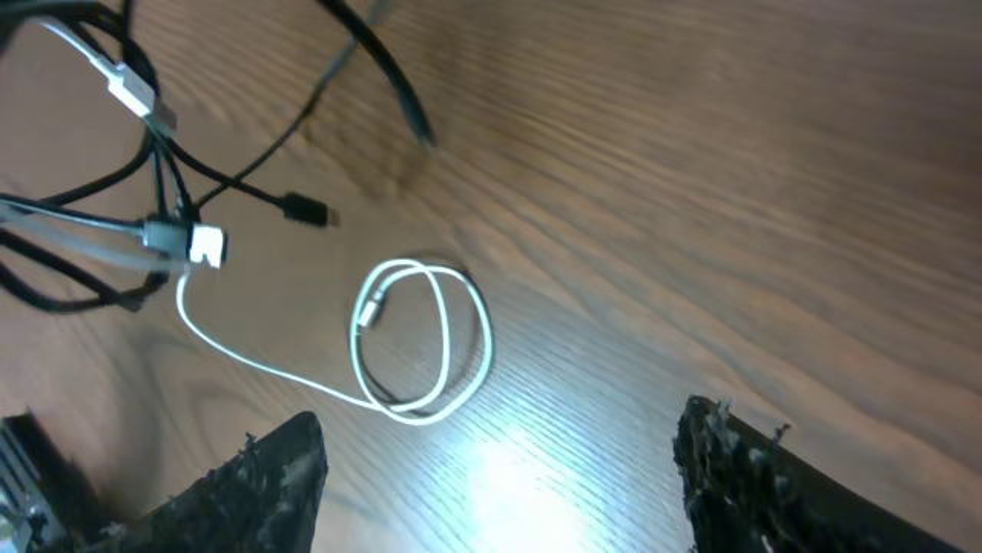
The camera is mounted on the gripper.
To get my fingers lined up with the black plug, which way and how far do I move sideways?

0.139 metres left

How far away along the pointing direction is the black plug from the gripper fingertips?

0.289 metres

